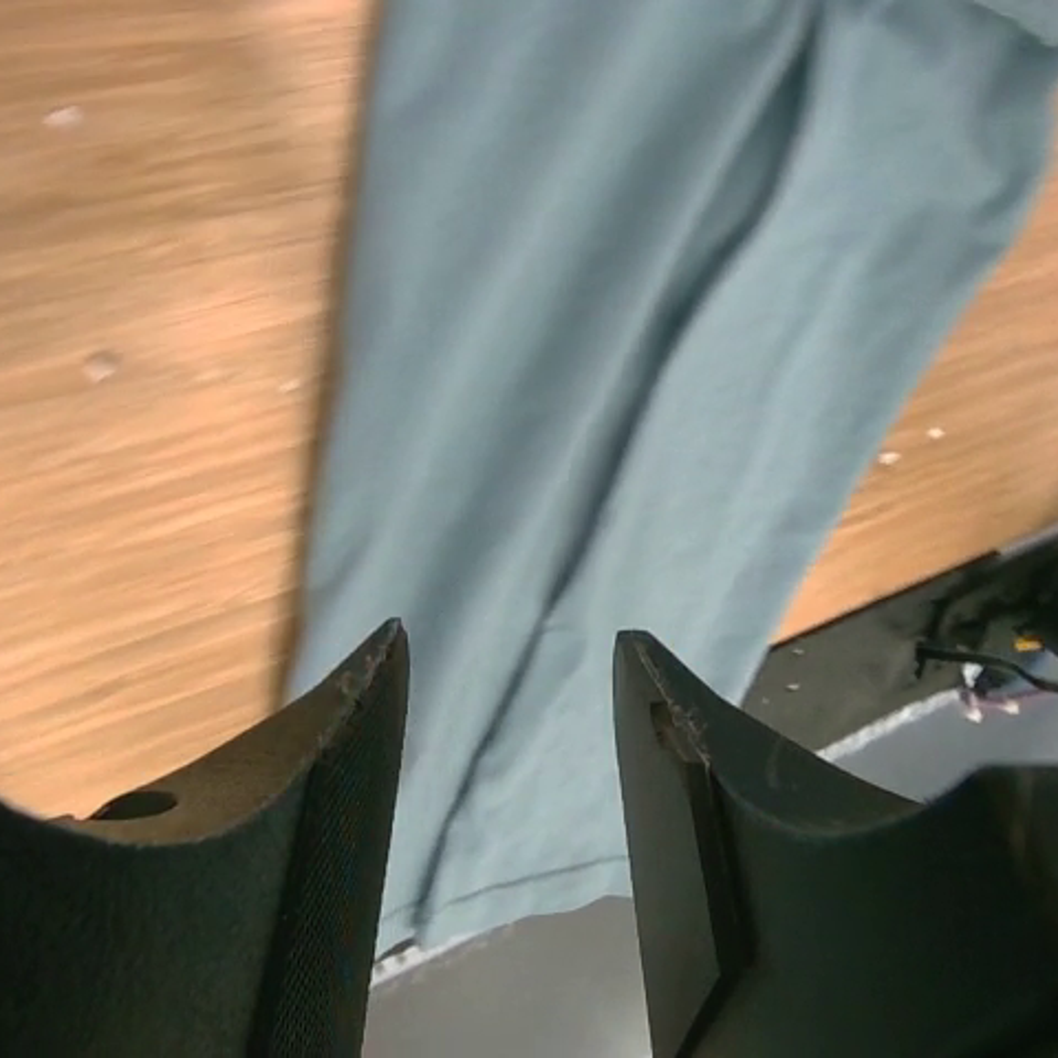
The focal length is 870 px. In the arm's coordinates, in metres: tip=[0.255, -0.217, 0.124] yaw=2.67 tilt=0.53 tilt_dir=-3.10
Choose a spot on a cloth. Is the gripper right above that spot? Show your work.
Cloth: at (673, 241)
Spot straight below the gripper: (332, 387)
Error right in the picture ≈ 0.095 m
Error up in the picture ≈ 0.029 m
Picture right, in the arm's axes = (cos(yaw), sin(yaw)) = (cos(2.67), sin(2.67)) = (-0.891, 0.454)
Picture up, in the arm's axes = (-sin(yaw), cos(yaw)) = (-0.454, -0.891)
Move = error right × picture right + error up × picture up = 0.095 × (-0.891, 0.454) + 0.029 × (-0.454, -0.891) = (-0.098, 0.017) m
New position = tip + move = (0.255, -0.217) + (-0.098, 0.017) = (0.157, -0.200) m
Length of the move = √((-0.098)² + 0.017²) = 0.099 m
Lined up (within 0.02 m)? 0.099 ≥ 0.02, so no
